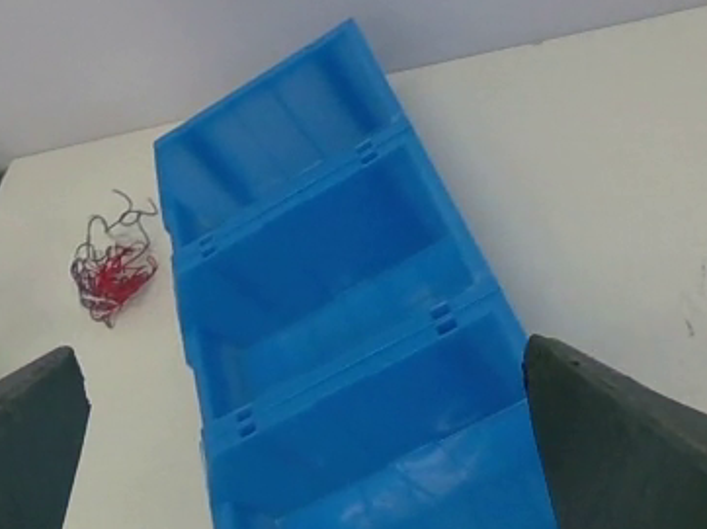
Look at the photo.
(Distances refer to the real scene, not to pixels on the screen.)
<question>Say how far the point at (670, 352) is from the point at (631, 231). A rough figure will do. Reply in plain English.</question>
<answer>Roughly 97 mm in a straight line.</answer>
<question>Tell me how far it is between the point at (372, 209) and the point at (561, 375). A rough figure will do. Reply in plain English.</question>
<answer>The distance is about 434 mm.</answer>
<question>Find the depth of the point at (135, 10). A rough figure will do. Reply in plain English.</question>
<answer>Roughly 719 mm from the viewpoint.</answer>
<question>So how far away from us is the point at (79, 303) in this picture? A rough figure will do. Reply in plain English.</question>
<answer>765 mm from the camera.</answer>
